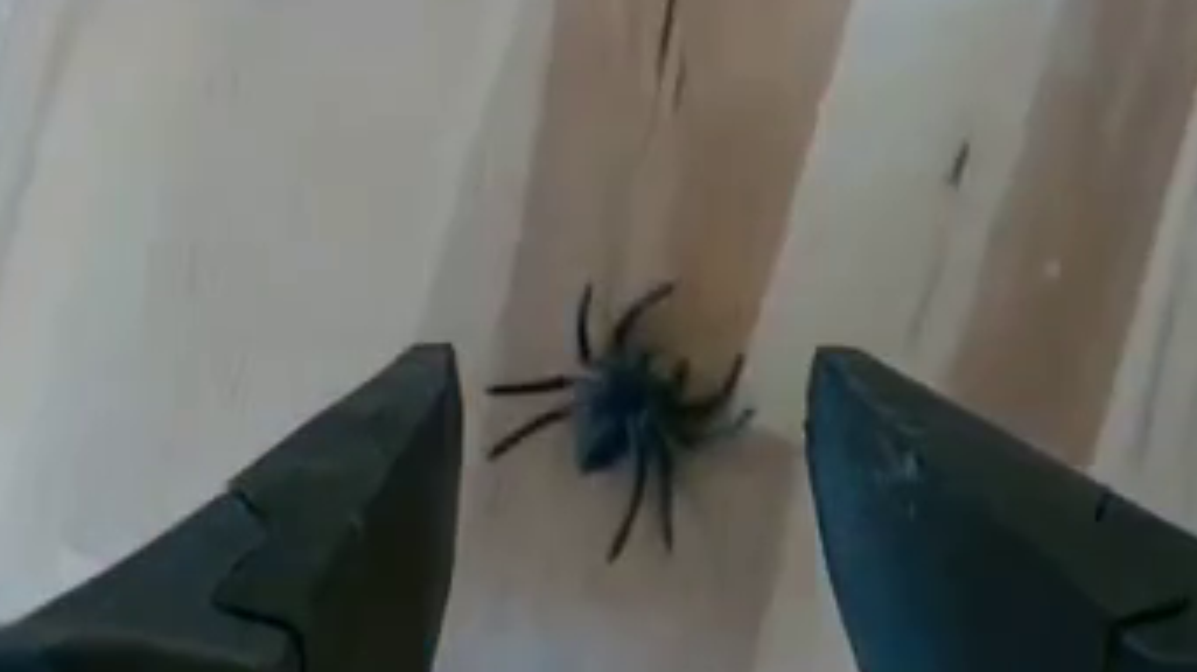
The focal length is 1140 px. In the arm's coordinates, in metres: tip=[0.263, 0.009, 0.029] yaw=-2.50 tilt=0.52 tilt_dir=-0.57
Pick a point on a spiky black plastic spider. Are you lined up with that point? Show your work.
Spiky black plastic spider: pixel (631, 407)
Going straight down, the gripper lands at: (681, 397)
Offset right in the image ≈ -0.006 m
Offset up in the image ≈ -0.002 m
Image right, in the arm's axes = (cos(yaw), sin(yaw)) = (cos(-2.50), sin(-2.50)) = (-0.801, -0.598)
Image up, in the arm's axes = (-sin(yaw), cos(yaw)) = (0.598, -0.801)
Move = offset right × image right + offset up × image up = -0.006 × (-0.801, -0.598) + (-0.002) × (0.598, -0.801) = (0.004, 0.005) m
New position = tip + move = (0.263, 0.009) + (0.004, 0.005) = (0.267, 0.014) m
Distance to move = √(0.004² + 0.005²) = 0.006 m
Lined up (within 0.02 m)? 0.006 < 0.02, so yes
